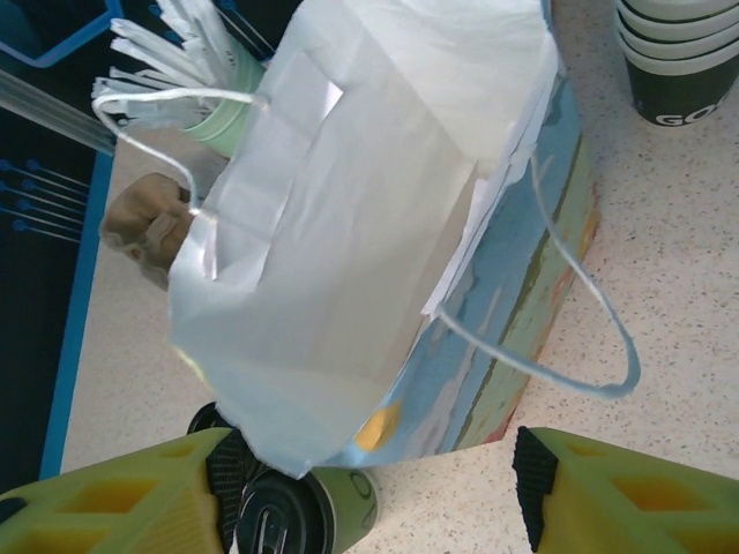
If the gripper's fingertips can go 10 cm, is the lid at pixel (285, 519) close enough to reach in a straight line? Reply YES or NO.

NO

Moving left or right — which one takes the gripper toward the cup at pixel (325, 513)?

left

